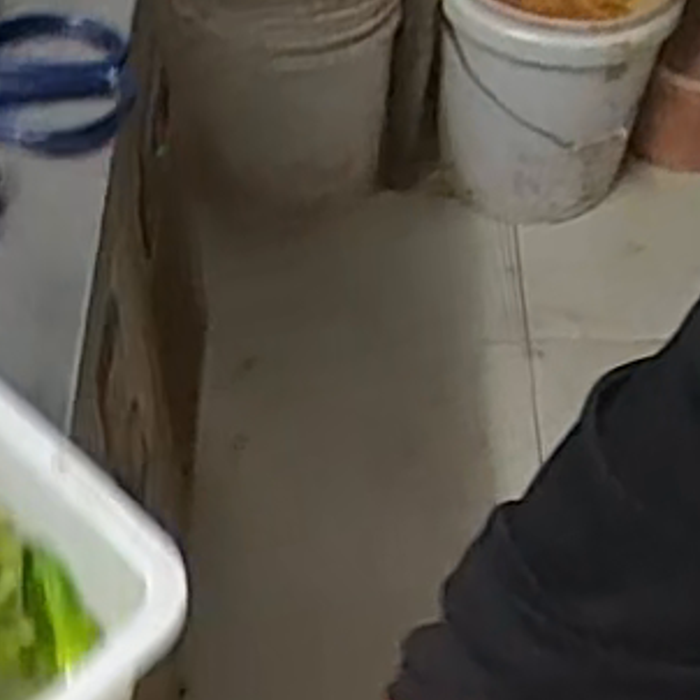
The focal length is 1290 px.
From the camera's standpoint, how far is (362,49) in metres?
1.487

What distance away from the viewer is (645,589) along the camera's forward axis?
35.0 centimetres

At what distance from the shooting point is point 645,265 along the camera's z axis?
171.7 cm

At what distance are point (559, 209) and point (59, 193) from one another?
43.79 inches

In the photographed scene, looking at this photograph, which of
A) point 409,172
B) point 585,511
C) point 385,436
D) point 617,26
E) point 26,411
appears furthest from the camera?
point 409,172

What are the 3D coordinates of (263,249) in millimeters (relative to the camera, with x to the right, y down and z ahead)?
(-112, -130, 1689)

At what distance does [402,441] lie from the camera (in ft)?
5.312

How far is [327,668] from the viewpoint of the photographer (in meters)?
1.532

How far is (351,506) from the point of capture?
1601mm

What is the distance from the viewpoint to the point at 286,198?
1.626 meters

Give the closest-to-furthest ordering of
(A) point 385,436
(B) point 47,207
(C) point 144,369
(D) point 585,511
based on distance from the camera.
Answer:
(D) point 585,511 < (B) point 47,207 < (C) point 144,369 < (A) point 385,436

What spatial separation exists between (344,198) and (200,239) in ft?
0.750

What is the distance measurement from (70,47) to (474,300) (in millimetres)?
981

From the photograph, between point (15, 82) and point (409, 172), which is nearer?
point (15, 82)

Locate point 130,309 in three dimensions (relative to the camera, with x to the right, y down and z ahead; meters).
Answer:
(-0.137, -0.025, 0.818)

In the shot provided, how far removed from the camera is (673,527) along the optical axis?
1.154 feet

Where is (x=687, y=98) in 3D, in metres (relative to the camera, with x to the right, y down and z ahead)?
(0.446, -0.332, 1.708)

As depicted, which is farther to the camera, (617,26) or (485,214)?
(485,214)

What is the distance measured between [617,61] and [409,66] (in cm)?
25.3

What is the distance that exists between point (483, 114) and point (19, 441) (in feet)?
3.818

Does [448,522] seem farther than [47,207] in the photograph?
Yes

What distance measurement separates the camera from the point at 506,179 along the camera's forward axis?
167.9 centimetres

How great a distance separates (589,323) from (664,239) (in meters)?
0.161
